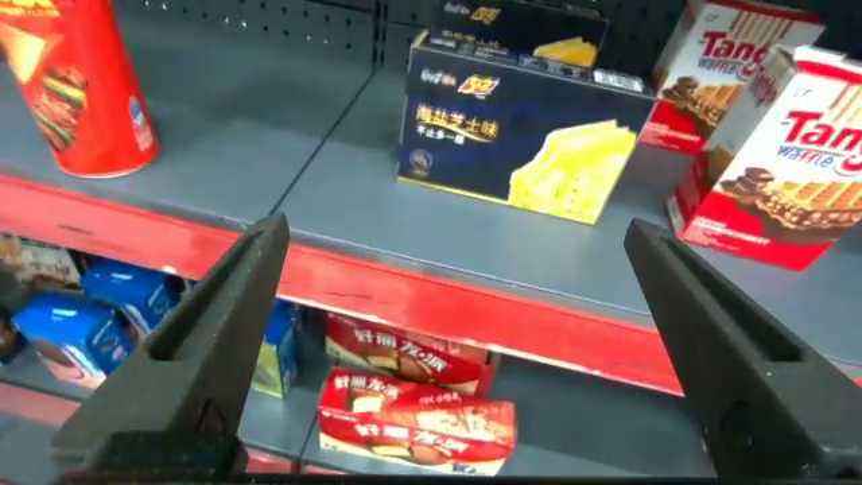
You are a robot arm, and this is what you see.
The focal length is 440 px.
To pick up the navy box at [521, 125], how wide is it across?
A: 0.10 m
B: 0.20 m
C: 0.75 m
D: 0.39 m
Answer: A
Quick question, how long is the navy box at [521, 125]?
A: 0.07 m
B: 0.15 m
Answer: B
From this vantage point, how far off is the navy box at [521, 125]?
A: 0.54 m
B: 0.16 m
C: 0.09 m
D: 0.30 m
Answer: D
